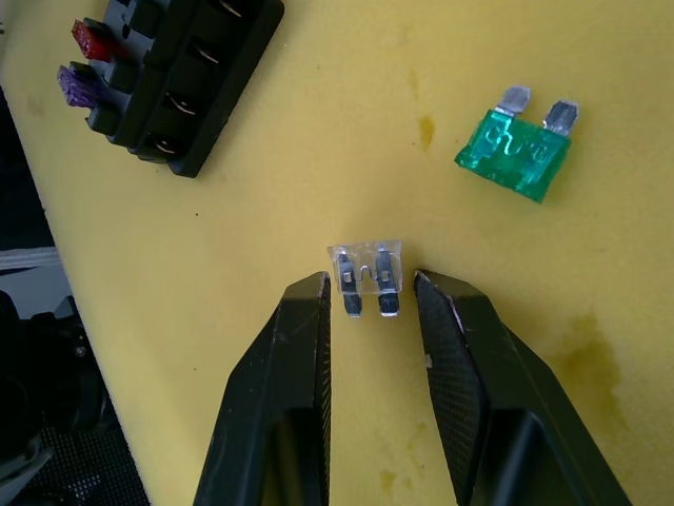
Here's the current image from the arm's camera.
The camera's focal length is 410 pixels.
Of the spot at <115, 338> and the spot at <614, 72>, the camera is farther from the spot at <115, 338>.
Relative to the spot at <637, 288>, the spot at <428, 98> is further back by 1 inch.
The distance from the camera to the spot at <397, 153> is 4 inches.
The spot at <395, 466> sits 4 inches from the camera.
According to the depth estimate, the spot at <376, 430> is 4 inches from the camera.
